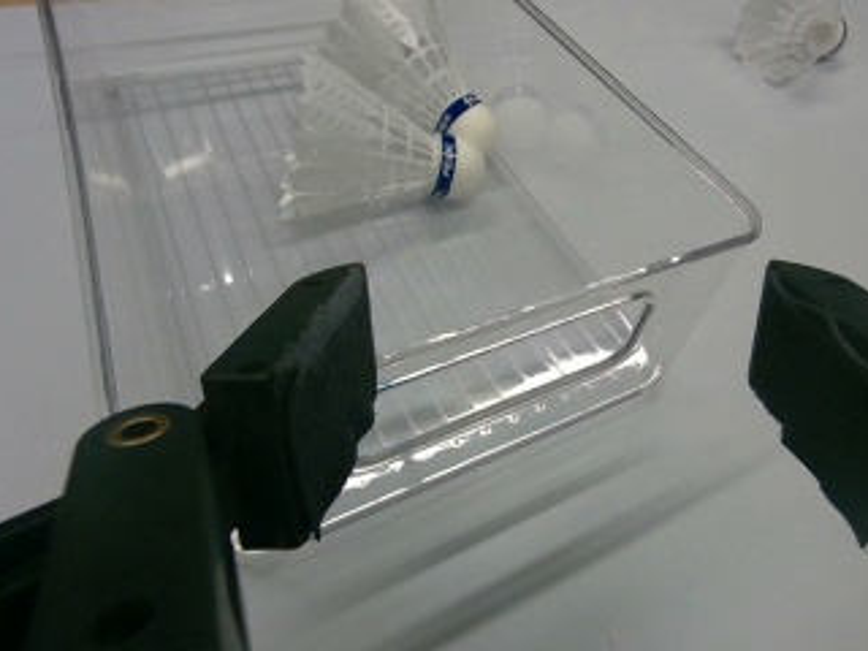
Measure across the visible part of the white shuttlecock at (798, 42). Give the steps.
Real size ≈ 6.8 cm
Opposite edges: (736, 42), (842, 42)
Size in the image = 842 − 736 = 106 px
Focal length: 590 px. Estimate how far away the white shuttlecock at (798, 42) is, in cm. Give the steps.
Distance = focal length × real size ÷ size in the image = 590 × 6.8 ÷ 106 = 37.8 cm
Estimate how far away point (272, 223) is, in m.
0.238
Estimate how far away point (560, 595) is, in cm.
16.6
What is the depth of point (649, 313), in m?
0.157
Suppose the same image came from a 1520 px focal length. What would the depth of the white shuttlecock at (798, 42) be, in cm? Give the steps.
Distance = focal length × real size ÷ size in the image = 1520 × 6.8 ÷ 106 = 97.5 cm
